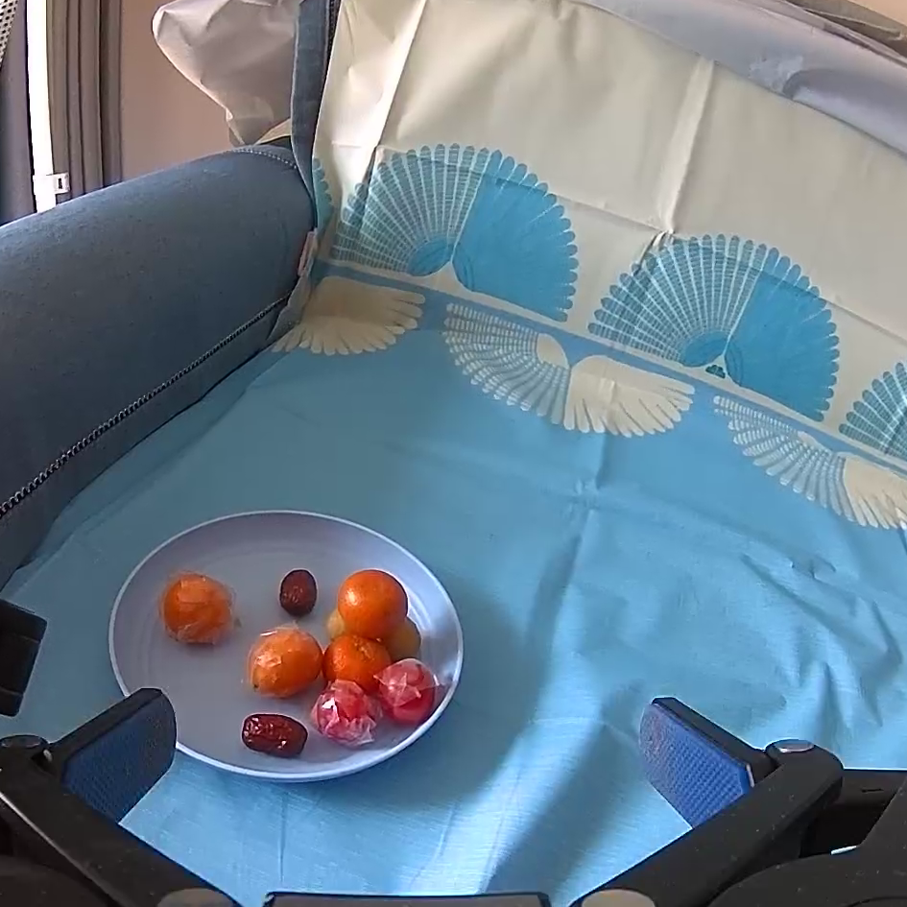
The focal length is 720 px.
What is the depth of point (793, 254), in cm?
61.4
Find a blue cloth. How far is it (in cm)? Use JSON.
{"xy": [608, 569], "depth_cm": 49.8}
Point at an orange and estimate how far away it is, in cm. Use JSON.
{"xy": [374, 605], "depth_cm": 37.8}
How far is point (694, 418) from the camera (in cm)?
66.8
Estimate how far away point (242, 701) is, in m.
0.37
